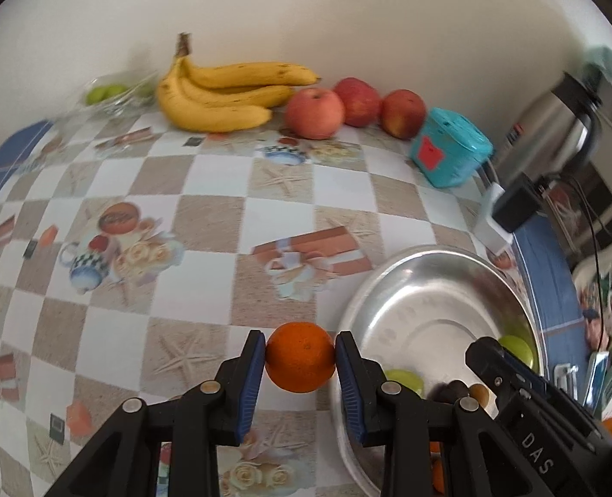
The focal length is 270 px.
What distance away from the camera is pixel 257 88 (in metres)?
0.316

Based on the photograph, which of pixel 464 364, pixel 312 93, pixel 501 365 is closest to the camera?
pixel 501 365

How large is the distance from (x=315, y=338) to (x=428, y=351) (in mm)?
137

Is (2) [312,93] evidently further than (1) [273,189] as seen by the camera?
Yes

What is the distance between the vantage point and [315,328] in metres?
0.121

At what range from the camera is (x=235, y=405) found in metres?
0.067

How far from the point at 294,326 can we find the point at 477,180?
0.393m

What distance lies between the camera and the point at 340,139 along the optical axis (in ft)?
1.071

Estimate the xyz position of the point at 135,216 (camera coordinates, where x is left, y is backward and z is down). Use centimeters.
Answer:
(16.4, -21.8, -3.4)

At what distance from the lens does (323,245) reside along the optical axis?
23.2 cm

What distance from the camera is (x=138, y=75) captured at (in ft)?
1.023

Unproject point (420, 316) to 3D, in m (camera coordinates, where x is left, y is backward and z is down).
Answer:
(-0.101, -0.211, 0.058)

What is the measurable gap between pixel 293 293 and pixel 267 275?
0.086 ft

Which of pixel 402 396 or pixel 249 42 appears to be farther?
pixel 249 42

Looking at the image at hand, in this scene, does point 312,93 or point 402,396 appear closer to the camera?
point 402,396

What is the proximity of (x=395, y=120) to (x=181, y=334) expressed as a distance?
370 millimetres

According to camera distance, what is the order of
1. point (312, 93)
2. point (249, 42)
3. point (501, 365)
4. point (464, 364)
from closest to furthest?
point (501, 365)
point (464, 364)
point (312, 93)
point (249, 42)

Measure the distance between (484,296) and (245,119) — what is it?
32.8 centimetres

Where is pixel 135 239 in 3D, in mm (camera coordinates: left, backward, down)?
(155, -206, -10)

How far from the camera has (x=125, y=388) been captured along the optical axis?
0.141m

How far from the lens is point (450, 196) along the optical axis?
310mm

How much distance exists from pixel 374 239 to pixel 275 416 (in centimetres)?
17.5

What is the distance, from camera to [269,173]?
0.267 meters
